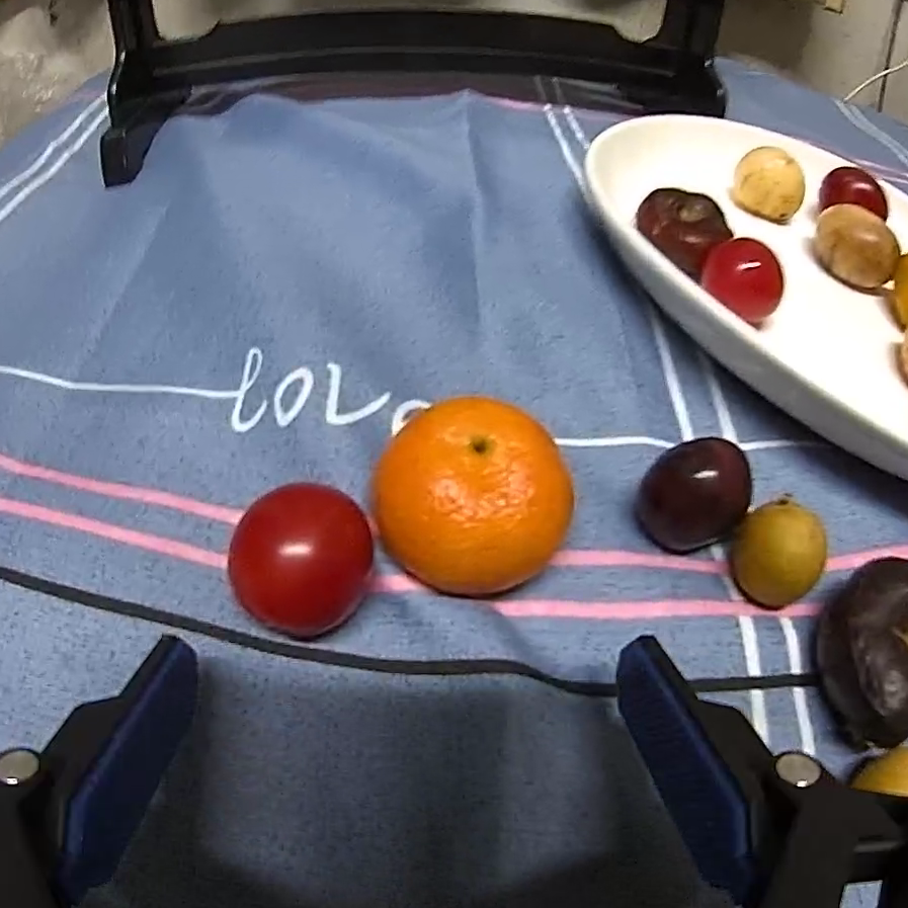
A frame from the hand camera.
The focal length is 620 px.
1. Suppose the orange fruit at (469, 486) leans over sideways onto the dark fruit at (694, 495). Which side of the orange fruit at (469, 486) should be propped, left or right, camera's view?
right
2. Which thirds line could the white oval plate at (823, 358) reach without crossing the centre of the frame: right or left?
right
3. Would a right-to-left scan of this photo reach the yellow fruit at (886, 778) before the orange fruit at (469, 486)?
yes
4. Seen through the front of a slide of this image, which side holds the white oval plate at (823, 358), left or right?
right
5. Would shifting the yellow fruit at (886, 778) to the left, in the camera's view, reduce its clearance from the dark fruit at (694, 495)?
yes
